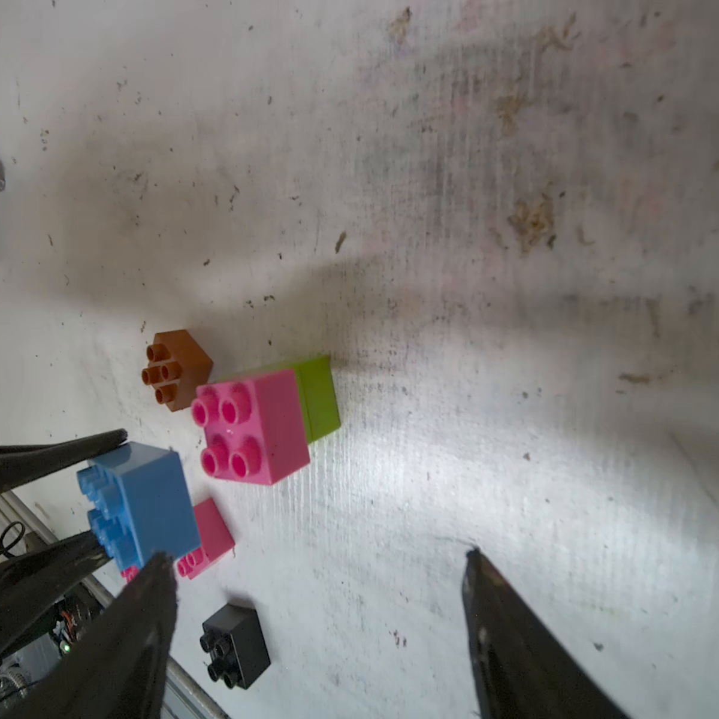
If someone looked at this image through the back of the sheet, on which side of the pink lego brick at column 250, row 417 would they see the small blue brick at column 142, row 520, left or right?
=> Right
Viewed upside down, would the lime green lego block at column 314, row 370 look lower in the photo than the small blue brick at column 142, row 520?
=> Yes
Should a person facing the camera turn right to look at the small blue brick at column 142, row 520?
=> Yes
Suppose the photo fades out column by column, beginning on the left. Is the pink lego brick at column 250, row 417 gone before the middle of the picture?
=> Yes
